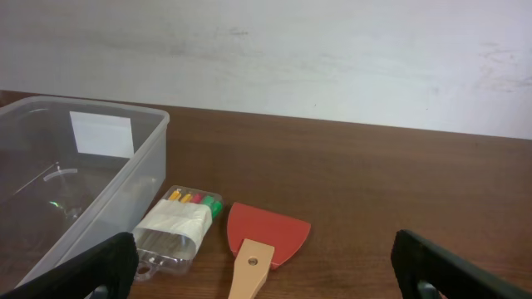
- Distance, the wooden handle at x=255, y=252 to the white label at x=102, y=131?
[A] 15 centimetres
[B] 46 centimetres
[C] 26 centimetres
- [C] 26 centimetres
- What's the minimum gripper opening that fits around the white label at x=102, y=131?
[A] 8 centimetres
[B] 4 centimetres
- [A] 8 centimetres
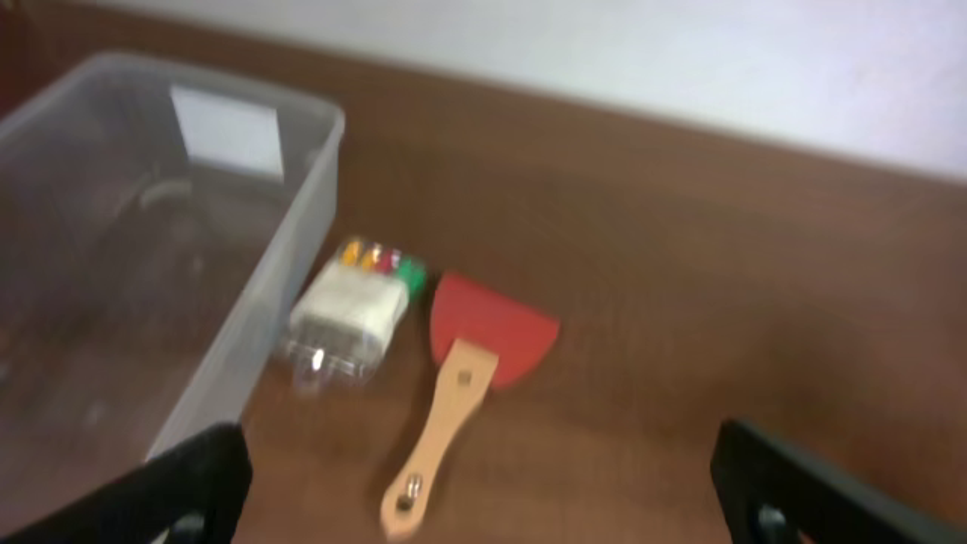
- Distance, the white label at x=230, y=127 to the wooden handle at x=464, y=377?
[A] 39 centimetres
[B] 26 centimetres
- [B] 26 centimetres
